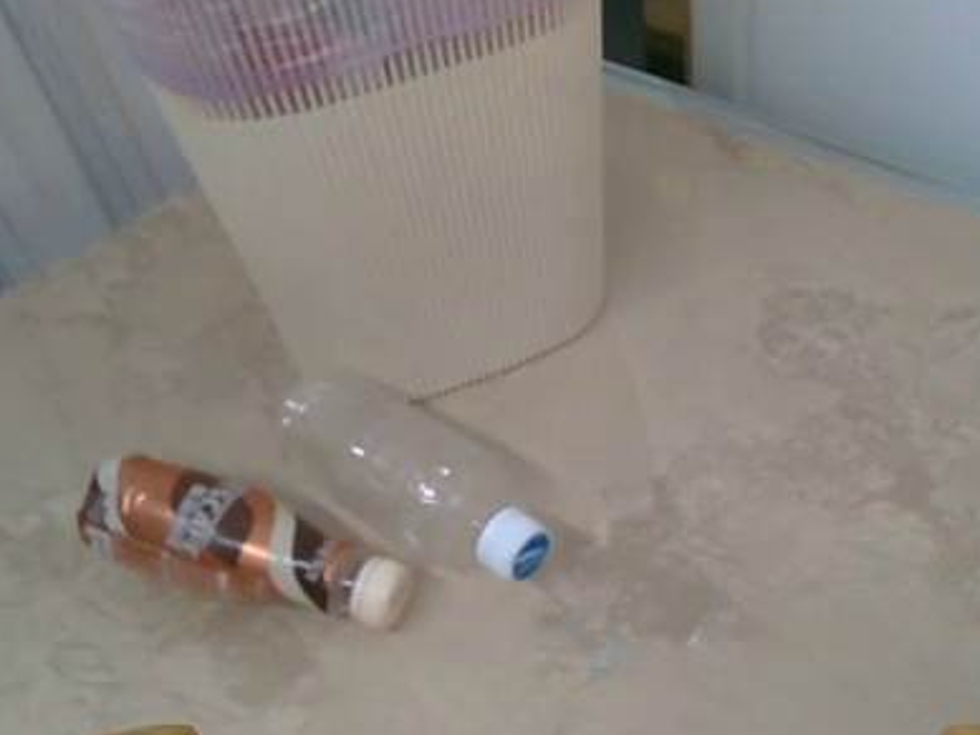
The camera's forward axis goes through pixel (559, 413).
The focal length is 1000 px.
Prompt: Give the brown-labelled bottle's coordinates in the camera frame, in m, with axes x forward, y right, z up.
Response: (0.466, -0.161, -0.057)

